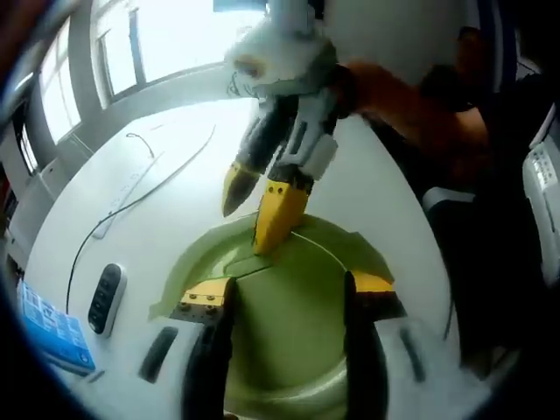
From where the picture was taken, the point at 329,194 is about 0.28 m away.
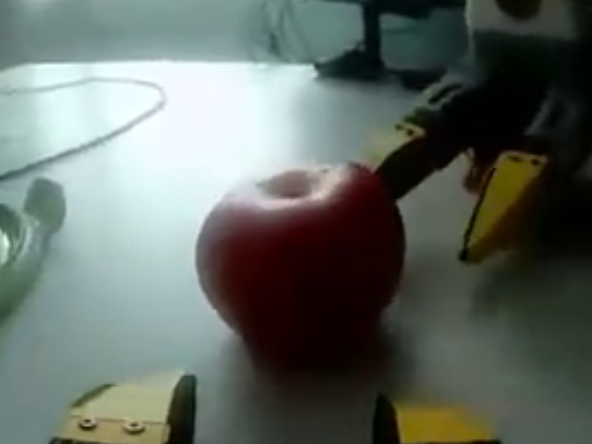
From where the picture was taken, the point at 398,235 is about 0.15 m away.
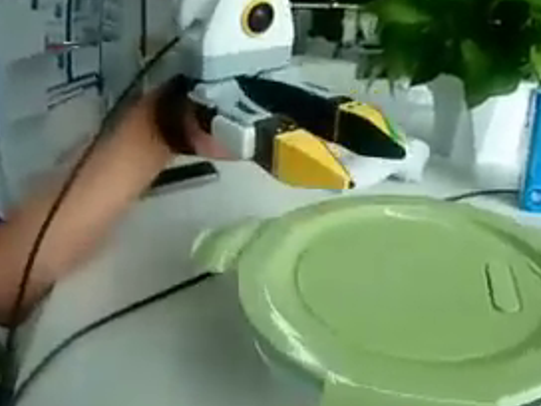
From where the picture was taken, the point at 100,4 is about 3.75 m away.
